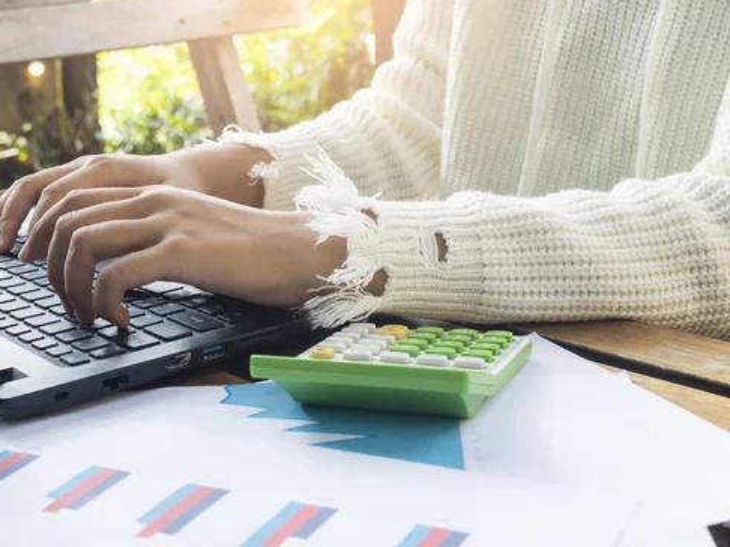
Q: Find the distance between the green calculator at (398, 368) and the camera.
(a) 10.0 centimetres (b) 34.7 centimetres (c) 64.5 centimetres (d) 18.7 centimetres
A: c
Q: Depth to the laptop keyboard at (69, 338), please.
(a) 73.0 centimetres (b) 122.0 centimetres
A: a
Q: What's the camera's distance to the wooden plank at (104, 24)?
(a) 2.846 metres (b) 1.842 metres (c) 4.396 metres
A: b
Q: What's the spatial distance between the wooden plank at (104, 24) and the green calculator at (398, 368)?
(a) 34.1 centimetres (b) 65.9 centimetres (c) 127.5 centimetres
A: c
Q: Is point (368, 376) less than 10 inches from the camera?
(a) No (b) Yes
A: a
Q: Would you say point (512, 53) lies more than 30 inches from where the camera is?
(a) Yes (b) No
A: a
